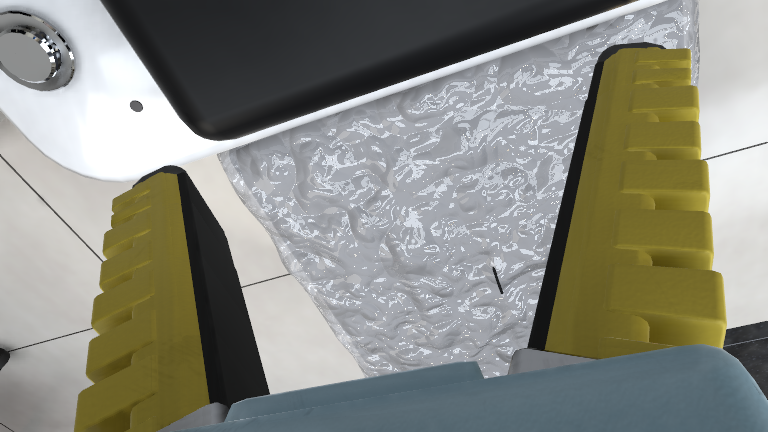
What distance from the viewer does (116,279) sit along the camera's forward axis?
0.103 m

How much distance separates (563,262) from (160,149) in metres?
0.324

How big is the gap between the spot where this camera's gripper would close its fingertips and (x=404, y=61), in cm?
12.2

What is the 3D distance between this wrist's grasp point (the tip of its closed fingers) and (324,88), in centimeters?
12.8

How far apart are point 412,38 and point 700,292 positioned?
0.654ft

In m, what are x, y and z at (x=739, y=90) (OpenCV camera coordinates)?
(0.506, -0.179, 0.732)

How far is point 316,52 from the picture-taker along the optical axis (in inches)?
9.53

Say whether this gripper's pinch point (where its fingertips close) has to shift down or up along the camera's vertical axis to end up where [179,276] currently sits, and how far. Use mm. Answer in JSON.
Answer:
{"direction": "down", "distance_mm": 28}

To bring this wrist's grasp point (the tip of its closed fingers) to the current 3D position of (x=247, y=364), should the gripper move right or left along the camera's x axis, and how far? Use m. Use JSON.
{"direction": "left", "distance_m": 0.027}

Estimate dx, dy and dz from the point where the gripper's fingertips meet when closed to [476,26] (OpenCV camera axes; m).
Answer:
(0.041, -0.070, 0.096)

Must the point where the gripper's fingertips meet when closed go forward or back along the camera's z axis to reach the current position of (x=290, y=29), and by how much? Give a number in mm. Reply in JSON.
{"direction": "forward", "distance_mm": 96}

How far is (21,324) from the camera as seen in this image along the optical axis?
3.404 feet

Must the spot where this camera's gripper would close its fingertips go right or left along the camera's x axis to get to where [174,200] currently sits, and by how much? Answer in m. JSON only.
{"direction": "left", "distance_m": 0.052}

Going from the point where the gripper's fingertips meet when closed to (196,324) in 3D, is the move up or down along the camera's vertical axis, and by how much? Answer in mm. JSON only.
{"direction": "down", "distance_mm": 35}

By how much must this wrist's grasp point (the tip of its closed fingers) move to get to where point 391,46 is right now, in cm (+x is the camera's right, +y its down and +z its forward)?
(0.2, -6.3, 10.1)

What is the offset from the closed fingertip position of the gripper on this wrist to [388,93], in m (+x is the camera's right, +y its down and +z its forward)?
(0.002, -0.061, 0.187)

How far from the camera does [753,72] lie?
0.716 meters

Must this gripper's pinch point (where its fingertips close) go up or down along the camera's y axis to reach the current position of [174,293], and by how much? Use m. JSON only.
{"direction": "down", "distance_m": 0.031}

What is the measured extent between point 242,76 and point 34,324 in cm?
105.3

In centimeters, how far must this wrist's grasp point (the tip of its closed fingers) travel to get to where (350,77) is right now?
12.4
